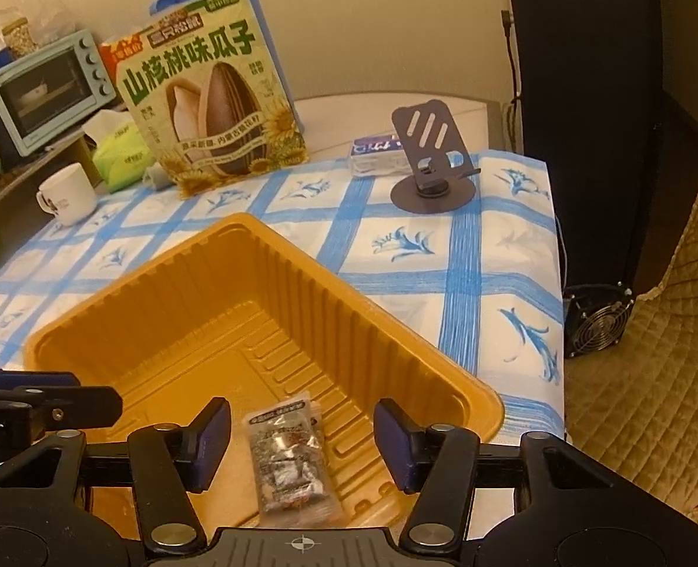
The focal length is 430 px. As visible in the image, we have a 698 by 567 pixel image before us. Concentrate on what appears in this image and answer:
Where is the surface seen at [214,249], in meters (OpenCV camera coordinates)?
(-0.109, -0.028, 0.347)

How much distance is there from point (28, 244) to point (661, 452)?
1.077 metres

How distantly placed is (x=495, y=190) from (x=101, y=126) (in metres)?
0.662

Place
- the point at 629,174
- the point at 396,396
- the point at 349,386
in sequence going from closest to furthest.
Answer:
the point at 396,396 → the point at 349,386 → the point at 629,174

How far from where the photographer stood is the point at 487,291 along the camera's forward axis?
1.048 ft

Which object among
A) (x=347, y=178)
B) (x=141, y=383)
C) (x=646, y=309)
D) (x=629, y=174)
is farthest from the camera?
(x=629, y=174)

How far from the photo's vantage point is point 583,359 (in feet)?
2.053

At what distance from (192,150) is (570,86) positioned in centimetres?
66.6

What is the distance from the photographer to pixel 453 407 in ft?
0.630

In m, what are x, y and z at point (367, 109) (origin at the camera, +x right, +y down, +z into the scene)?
(0.036, -0.291, 0.700)

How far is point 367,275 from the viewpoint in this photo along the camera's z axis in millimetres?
365

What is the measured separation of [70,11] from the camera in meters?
1.096

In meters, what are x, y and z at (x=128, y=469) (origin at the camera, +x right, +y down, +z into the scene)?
(-0.046, 0.039, 0.078)

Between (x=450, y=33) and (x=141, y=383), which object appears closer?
(x=141, y=383)

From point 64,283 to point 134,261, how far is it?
4.45 inches

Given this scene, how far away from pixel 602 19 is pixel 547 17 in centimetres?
10.6

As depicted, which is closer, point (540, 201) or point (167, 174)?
point (540, 201)

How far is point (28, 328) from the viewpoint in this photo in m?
0.422

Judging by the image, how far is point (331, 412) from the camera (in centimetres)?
26.9

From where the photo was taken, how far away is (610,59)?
0.622m

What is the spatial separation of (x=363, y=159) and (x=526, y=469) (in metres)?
0.450

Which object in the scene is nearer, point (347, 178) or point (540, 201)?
point (540, 201)

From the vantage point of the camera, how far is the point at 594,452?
19.96 inches
